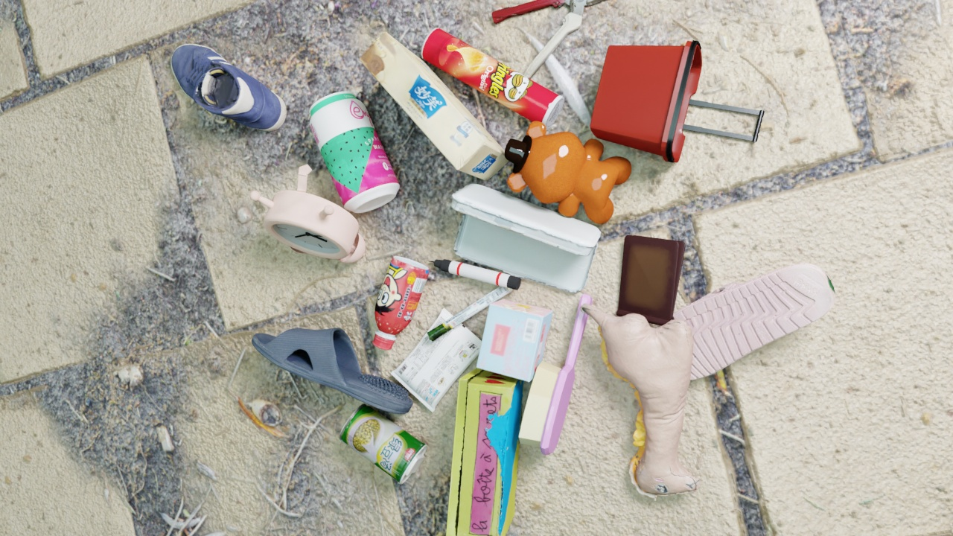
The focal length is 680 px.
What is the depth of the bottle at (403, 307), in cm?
102.3
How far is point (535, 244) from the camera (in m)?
0.895
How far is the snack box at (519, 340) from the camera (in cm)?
96.0
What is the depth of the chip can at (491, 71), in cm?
97.8
